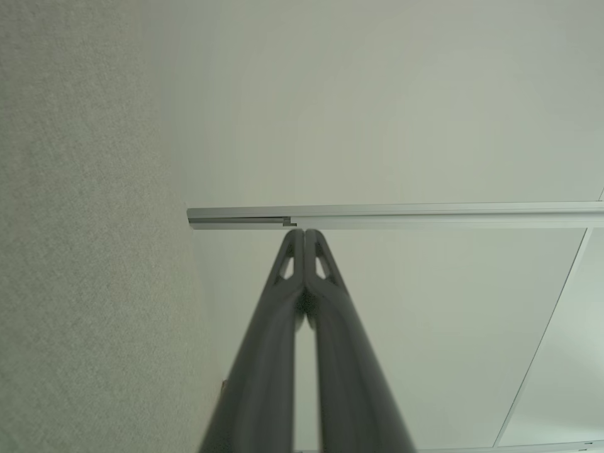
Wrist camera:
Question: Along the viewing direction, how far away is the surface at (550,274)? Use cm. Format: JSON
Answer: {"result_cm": 83.4}

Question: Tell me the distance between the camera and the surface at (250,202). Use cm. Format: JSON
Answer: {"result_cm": 74.6}

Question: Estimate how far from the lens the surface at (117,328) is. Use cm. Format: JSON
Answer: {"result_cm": 25.7}

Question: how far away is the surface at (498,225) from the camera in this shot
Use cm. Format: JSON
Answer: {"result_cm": 76.1}

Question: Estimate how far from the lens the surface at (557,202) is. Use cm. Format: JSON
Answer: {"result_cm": 73.2}

